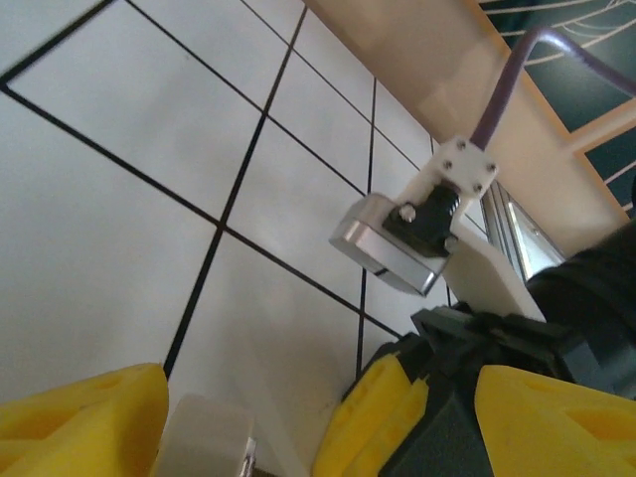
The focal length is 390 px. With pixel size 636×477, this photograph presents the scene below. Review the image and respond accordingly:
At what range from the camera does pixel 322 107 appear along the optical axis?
12.30 inches

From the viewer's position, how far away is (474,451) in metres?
0.125

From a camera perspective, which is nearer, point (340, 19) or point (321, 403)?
point (321, 403)

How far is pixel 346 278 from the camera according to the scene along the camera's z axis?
0.790 feet

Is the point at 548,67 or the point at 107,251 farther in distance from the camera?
the point at 548,67

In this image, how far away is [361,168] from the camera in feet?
1.031

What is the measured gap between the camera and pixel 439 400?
129mm

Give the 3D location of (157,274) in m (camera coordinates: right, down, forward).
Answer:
(-0.064, 0.014, 0.158)

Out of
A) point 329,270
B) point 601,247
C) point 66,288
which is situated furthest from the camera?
point 329,270

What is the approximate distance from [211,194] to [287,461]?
0.126 m

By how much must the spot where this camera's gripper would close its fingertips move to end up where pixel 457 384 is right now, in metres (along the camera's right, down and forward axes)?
(0.045, 0.013, 0.035)

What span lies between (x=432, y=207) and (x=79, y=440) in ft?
0.390

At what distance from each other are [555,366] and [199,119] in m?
0.194

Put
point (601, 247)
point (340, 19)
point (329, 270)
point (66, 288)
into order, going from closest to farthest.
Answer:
point (66, 288) → point (601, 247) → point (329, 270) → point (340, 19)

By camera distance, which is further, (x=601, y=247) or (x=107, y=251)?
(x=601, y=247)

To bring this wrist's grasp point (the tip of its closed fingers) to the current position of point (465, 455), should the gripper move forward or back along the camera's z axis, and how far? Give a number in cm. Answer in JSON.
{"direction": "forward", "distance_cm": 3.1}

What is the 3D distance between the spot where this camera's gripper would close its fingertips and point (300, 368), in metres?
0.098

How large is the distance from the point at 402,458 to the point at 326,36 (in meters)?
0.372

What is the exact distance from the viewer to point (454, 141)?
137 millimetres

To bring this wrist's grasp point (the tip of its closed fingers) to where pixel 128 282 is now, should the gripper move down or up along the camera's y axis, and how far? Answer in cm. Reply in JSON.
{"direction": "up", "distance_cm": 1.8}

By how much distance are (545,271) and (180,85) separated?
206 mm

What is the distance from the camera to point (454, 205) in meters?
0.140

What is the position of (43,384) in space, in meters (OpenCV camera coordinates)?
(-0.082, 0.043, 0.117)

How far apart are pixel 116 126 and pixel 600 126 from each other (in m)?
0.582

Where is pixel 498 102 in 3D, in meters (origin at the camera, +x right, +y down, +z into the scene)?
(0.070, -0.053, 0.149)

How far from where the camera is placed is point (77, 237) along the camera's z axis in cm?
14.2

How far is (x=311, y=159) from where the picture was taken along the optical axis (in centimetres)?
27.1
